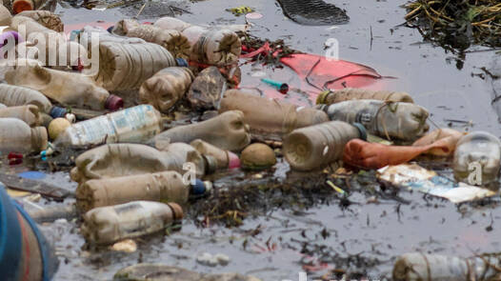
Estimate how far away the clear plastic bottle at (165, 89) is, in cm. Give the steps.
Edges: (139, 89), (188, 89)
Real span: about 28.1 cm
Apparent span = 188 - 139 = 49 px
Focal length: about 1370 px
Distance from the camera = focal length * real span / apparent span = 1370 * 28.1 / 49 = 785.7 cm
